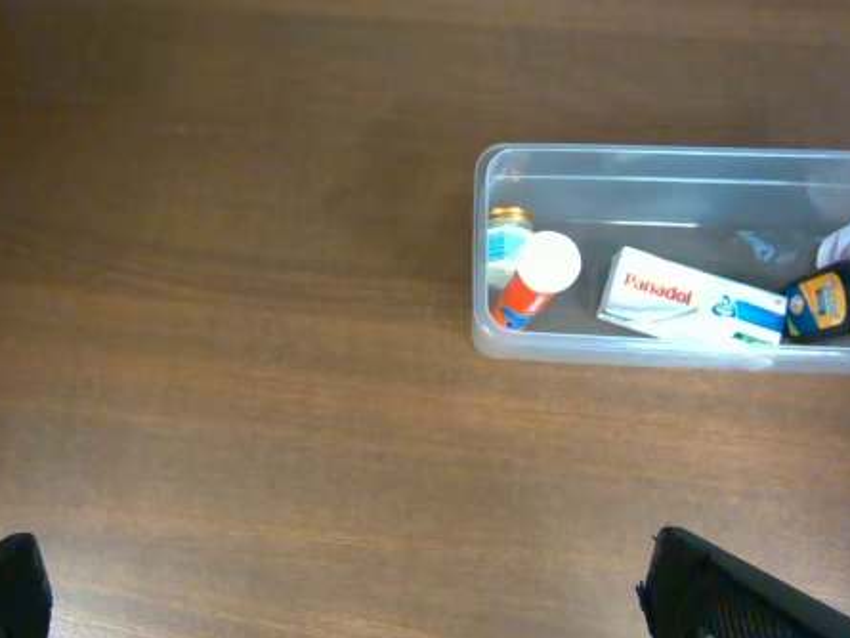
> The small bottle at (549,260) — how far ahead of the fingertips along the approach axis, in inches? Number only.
10.1
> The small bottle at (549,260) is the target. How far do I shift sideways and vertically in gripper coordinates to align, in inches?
right: 4.2; down: 1.4
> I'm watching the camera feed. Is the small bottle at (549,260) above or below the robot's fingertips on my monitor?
above
